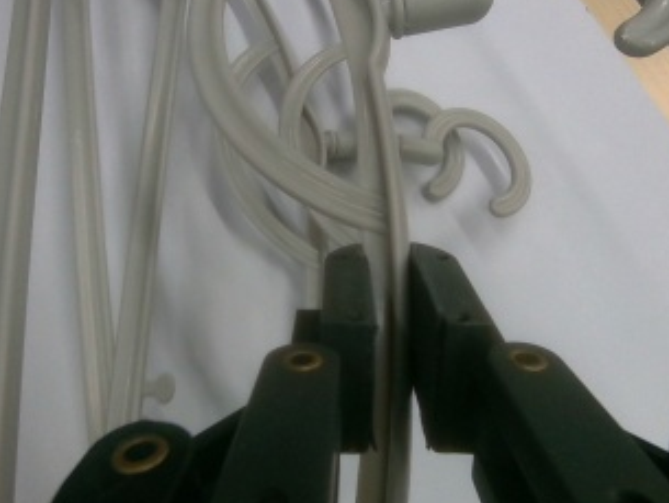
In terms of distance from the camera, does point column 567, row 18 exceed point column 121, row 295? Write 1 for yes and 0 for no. 1
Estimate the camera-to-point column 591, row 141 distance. 29.4 centimetres from the camera.
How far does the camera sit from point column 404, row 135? It's about 23.5 centimetres away.
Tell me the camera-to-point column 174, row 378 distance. I'd estimate 19.2 centimetres.
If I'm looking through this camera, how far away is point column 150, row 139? I'd estimate 22.0 centimetres.
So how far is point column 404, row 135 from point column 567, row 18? Close to 18.7 centimetres.
